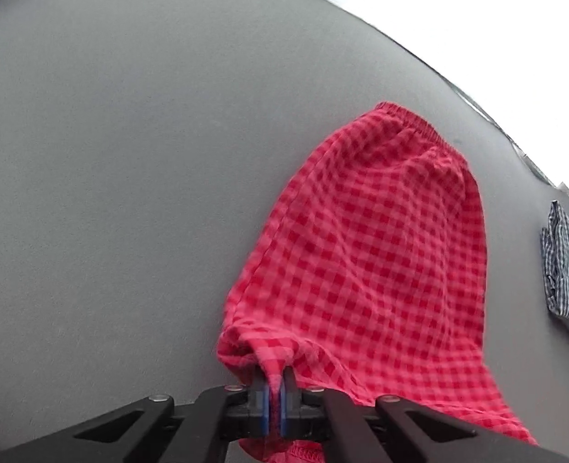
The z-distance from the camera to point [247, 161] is 10.5 inches.
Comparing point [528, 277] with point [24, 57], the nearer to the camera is point [24, 57].
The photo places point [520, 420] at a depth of 12.4 inches.
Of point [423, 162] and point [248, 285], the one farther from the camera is point [423, 162].
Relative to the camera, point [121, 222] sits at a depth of 8.1 inches.
